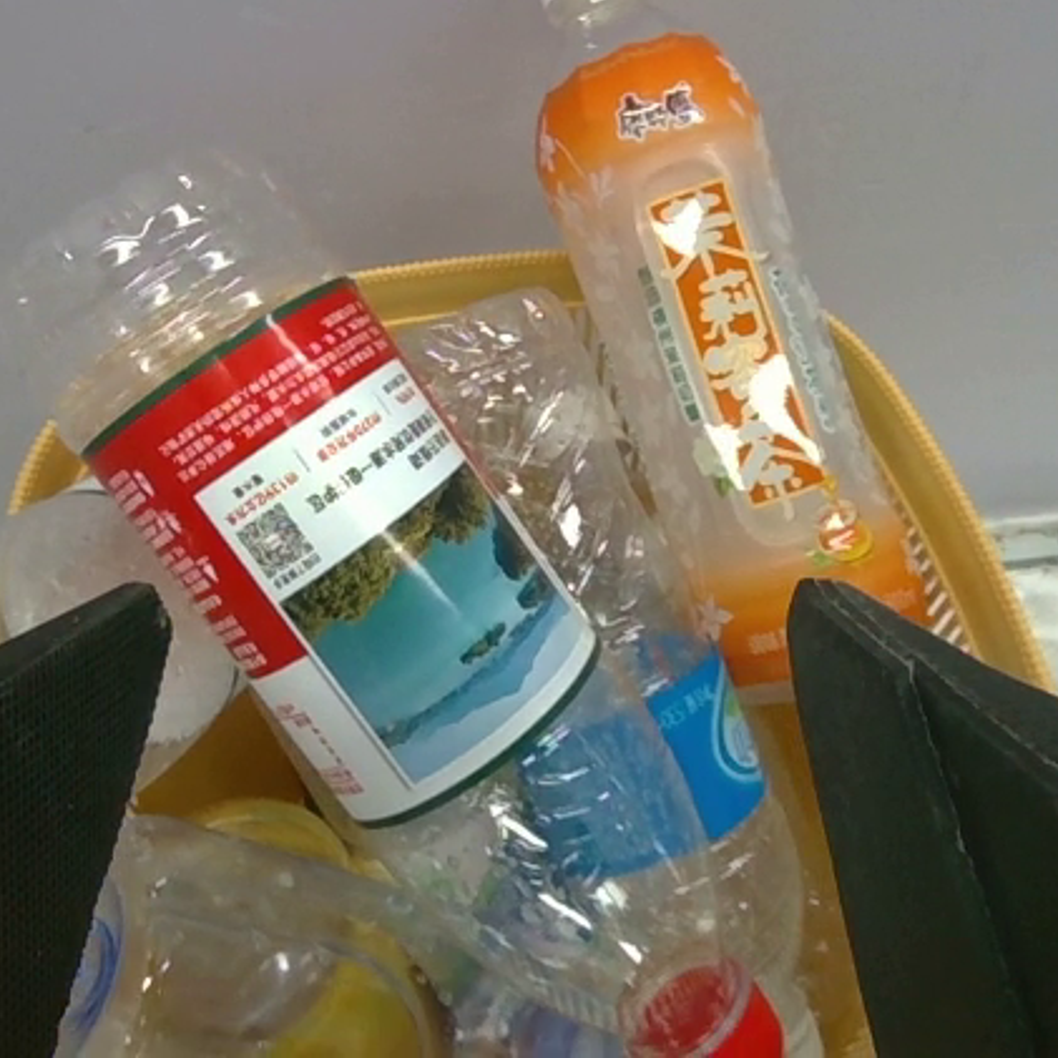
Measured along its longest side, the red-and-white label is about 8.8 cm.
Measured from the camera, the red-and-white label is 18.7 cm away.
From the image, the width of the red-and-white label is estimated at 5.4 cm.
